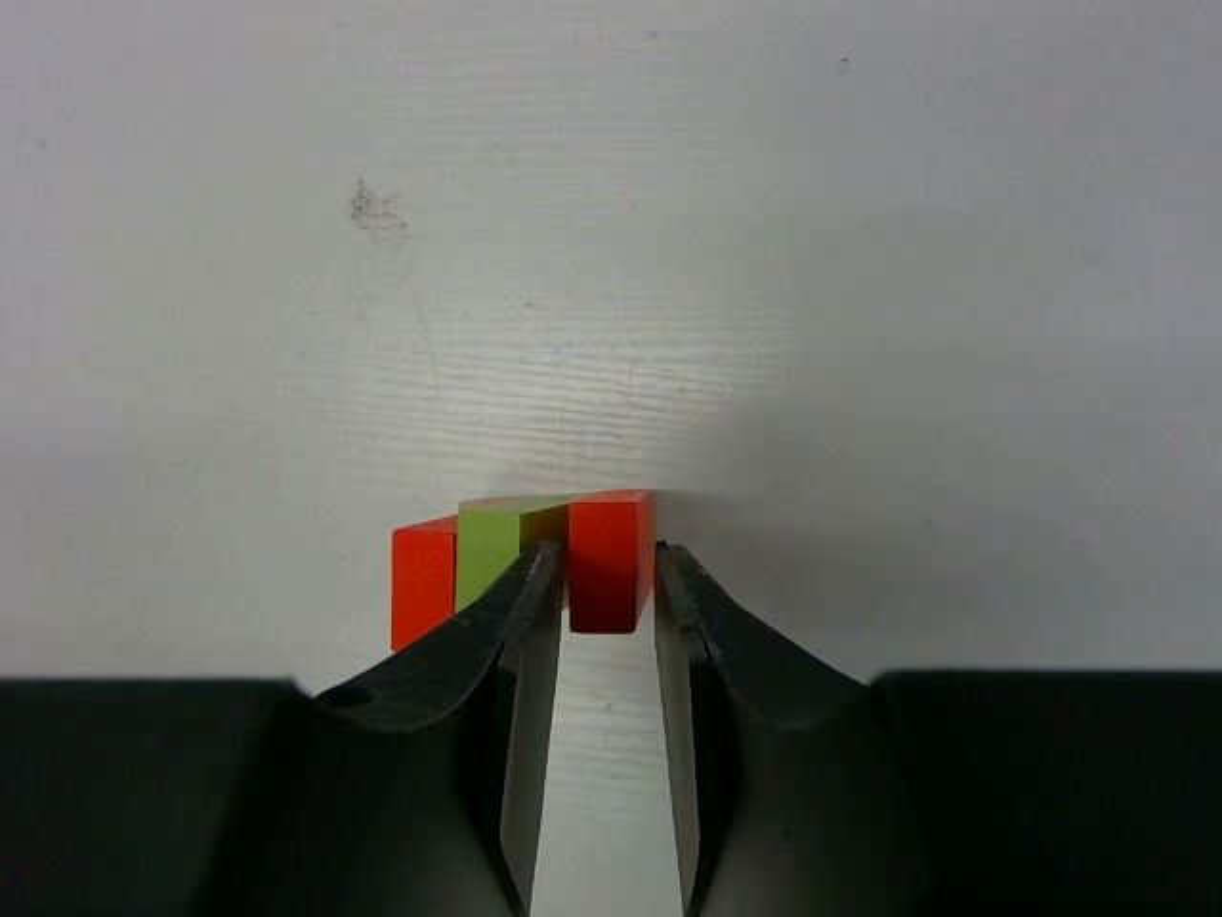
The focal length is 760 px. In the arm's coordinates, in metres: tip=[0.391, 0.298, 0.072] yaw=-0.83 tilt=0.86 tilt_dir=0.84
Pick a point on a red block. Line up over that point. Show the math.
Red block: at (611, 554)
Going straight down, the gripper lands at: (604, 560)
Error right in the image ≈ 0.002 m
Error up in the image ≈ 0.002 m
Image right, in the arm's axes = (cos(yaw), sin(yaw)) = (cos(-0.83), sin(-0.83)) = (0.675, -0.738)
Image up, in the arm's axes = (-sin(yaw), cos(yaw)) = (0.738, 0.675)
Move = error right × image right + error up × image up = 0.002 × (0.675, -0.738) + 0.002 × (0.738, 0.675) = (0.003, 0.000) m
New position = tip + move = (0.391, 0.298) + (0.003, 0.000) = (0.394, 0.298) m
Length of the move = √(0.003² + 0.000²) = 0.003 m
Lined up before moving (within 0.02 m)? 0.003 < 0.02, so yes
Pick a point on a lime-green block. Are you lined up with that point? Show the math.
Lime-green block: at (499, 545)
Going straight down, the gripper lands at: (604, 560)
Error right in the image ≈ -0.019 m
Error up in the image ≈ 0.005 m
Image right, in the arm's axes = (cos(yaw), sin(yaw)) = (cos(-0.83), sin(-0.83)) = (0.675, -0.738)
Image up, in the arm's axes = (-sin(yaw), cos(yaw)) = (0.738, 0.675)
Move = error right × image right + error up × image up = -0.019 × (0.675, -0.738) + 0.005 × (0.738, 0.675) = (-0.009, 0.017) m
New position = tip + move = (0.391, 0.298) + (-0.009, 0.017) = (0.382, 0.315) m
Length of the move = √((-0.009)² + 0.017²) = 0.019 m
Lined up (within 0.02 m)? 0.019 < 0.02, so yes
